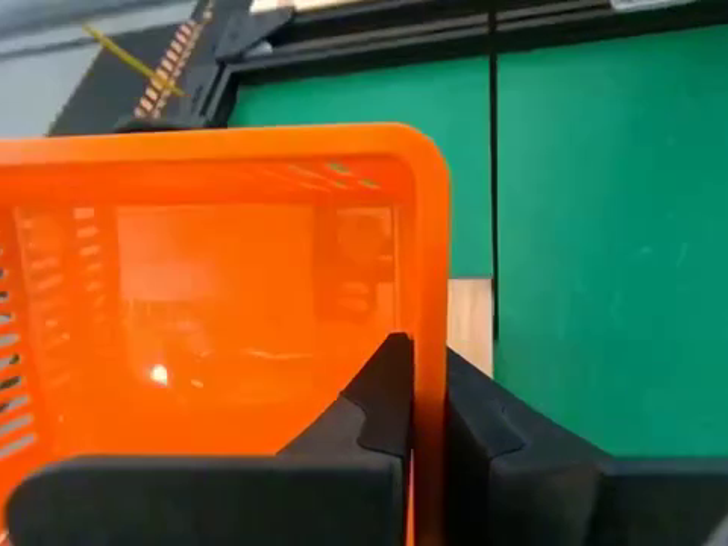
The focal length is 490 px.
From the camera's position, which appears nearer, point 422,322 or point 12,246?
point 422,322

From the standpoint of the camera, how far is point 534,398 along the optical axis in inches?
8.55

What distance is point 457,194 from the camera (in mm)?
289

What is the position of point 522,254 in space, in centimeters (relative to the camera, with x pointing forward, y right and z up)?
(25.7, 8.3, 1.0)

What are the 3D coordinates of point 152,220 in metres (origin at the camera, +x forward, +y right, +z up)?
(0.182, -0.079, 0.019)

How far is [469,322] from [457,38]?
250 millimetres

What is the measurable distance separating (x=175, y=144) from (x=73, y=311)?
14.4 centimetres

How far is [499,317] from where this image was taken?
9.51 inches

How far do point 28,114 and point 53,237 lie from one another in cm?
239.1

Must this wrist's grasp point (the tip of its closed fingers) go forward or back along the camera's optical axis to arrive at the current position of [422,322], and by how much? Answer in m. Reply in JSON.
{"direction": "back", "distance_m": 0.037}

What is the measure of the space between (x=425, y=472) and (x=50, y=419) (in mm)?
171

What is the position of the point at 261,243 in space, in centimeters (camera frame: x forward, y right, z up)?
(17.9, -3.7, 1.1)

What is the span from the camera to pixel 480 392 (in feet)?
0.250

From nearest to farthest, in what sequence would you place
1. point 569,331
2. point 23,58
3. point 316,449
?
point 316,449, point 569,331, point 23,58

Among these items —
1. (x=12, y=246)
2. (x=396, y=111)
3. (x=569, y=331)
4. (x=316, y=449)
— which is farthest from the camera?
(x=396, y=111)

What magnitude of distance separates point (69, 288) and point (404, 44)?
284 mm

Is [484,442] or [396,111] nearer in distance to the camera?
[484,442]

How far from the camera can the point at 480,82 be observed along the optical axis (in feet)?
1.101

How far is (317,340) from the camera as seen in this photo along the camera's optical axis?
0.583ft

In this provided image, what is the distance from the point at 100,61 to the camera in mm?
2153

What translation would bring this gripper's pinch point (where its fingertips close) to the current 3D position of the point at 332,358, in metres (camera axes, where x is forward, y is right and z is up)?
(0.068, -0.021, -0.011)

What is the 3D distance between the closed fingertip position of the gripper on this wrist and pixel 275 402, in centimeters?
8.6

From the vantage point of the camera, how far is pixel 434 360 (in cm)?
7.4

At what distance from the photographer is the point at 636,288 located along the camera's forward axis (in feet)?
0.764

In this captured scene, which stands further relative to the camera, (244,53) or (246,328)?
(244,53)

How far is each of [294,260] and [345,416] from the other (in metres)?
0.114

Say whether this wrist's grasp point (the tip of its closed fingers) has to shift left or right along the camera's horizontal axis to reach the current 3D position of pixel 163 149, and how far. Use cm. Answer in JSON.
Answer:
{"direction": "left", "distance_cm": 4.1}
